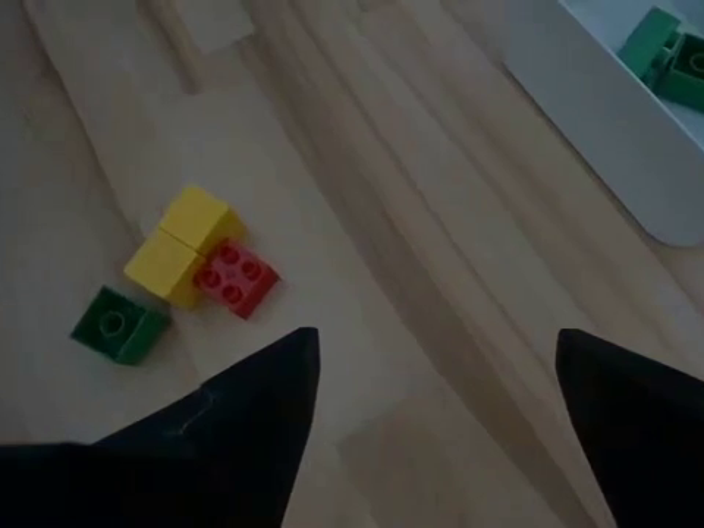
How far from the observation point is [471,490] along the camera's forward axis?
235 millimetres

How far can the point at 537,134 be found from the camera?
0.959 ft

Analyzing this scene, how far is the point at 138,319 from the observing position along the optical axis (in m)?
0.27

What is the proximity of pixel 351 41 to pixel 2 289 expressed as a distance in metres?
0.27

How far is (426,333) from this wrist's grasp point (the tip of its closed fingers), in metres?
0.16

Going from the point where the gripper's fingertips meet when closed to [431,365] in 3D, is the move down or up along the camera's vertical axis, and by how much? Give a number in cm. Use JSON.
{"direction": "down", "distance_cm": 3.7}

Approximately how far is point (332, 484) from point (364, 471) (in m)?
0.02

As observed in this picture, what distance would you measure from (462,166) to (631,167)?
9.5 centimetres

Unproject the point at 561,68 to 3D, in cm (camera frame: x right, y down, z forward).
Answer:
(11.5, -10.8, 25.1)

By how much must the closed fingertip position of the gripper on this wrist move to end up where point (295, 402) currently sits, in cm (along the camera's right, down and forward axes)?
(-3.1, 0.7, -1.8)

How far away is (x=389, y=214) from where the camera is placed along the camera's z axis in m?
0.29

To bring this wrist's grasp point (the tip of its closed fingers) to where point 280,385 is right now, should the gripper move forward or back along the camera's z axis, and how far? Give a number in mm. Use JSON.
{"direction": "back", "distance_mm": 26}

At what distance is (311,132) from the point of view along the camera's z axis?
0.31 meters

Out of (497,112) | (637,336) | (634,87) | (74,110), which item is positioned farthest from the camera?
(74,110)

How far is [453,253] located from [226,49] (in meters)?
0.22

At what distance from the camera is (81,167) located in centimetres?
32.6

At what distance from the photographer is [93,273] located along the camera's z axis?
0.30m

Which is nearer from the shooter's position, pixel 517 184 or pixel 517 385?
pixel 517 385

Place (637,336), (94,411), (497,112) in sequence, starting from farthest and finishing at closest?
1. (497,112)
2. (94,411)
3. (637,336)

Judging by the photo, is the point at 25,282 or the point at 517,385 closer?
the point at 517,385

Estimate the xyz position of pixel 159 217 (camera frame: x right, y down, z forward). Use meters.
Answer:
(-0.118, -0.029, 0.307)

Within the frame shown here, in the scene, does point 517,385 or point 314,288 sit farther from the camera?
point 314,288

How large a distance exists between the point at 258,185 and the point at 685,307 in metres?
0.26

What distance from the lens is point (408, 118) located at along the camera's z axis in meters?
0.31

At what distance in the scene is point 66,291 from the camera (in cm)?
30.0

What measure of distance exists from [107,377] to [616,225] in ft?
1.00

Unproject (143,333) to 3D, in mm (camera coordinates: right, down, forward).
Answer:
(-110, 37, 265)
